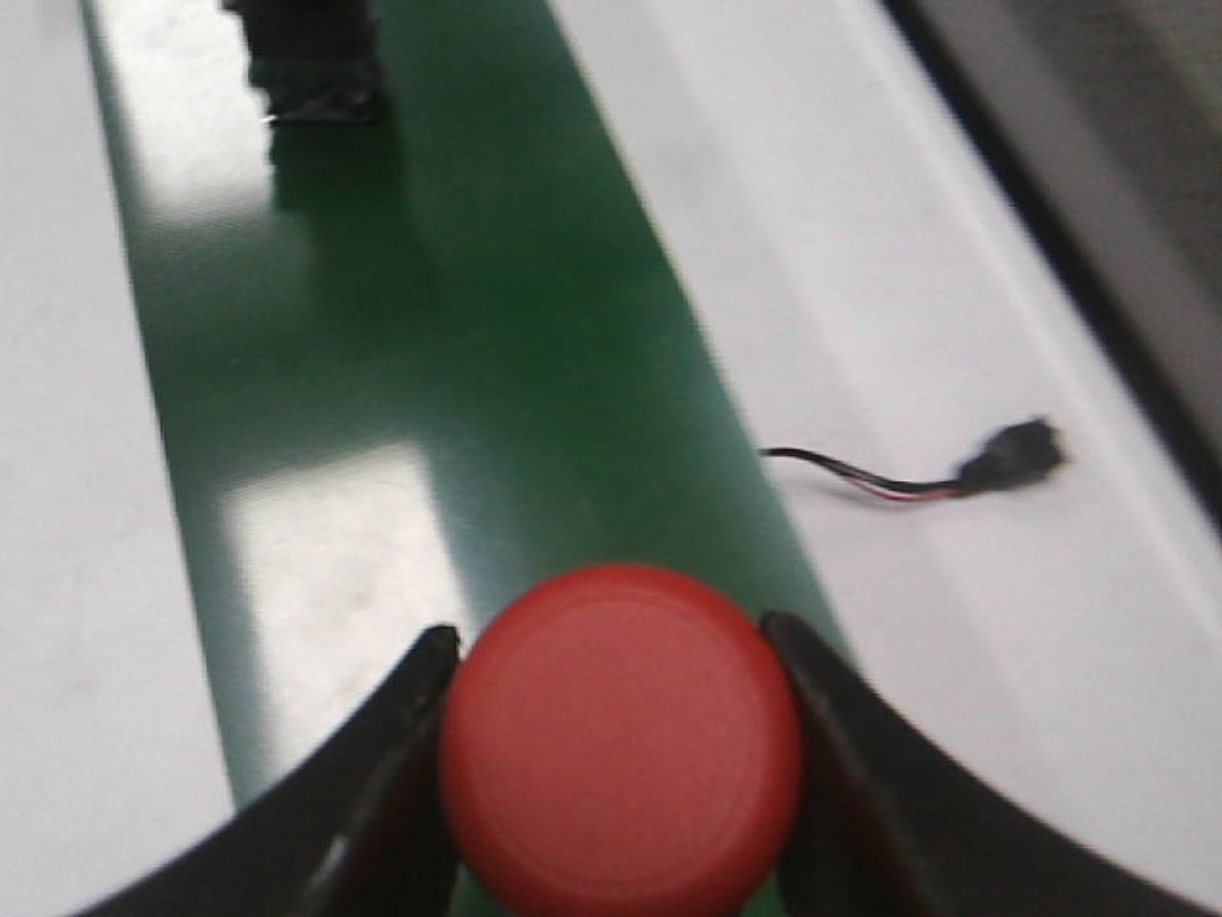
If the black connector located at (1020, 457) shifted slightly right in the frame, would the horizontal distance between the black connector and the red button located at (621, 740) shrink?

no

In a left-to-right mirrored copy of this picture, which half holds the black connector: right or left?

left

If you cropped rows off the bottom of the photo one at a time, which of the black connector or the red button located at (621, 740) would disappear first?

the red button

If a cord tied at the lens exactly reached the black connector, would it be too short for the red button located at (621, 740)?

no

